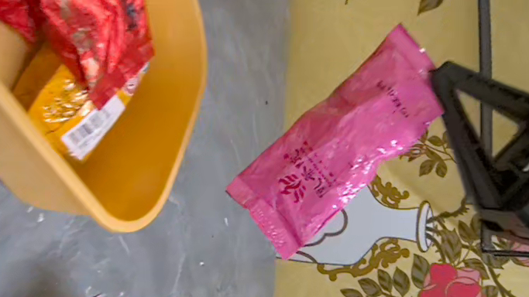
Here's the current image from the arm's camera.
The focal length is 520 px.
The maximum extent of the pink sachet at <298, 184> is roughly 13 cm.
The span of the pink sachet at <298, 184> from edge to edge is 5 cm.
